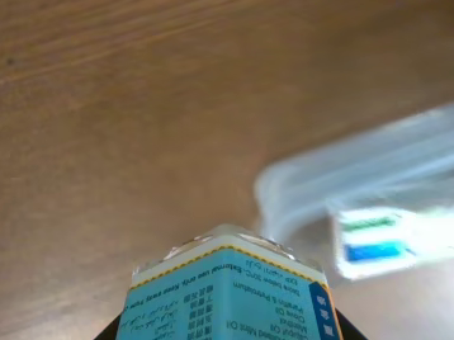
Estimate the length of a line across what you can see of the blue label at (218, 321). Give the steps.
Physical size ≈ 3.9 cm
Opposite edges: (120, 325), (334, 318)
Size in the image = √((334 − 120)² + (325 − 318)²) = 214 px
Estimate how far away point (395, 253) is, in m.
0.266
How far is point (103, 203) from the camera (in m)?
0.284
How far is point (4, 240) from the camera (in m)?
0.285
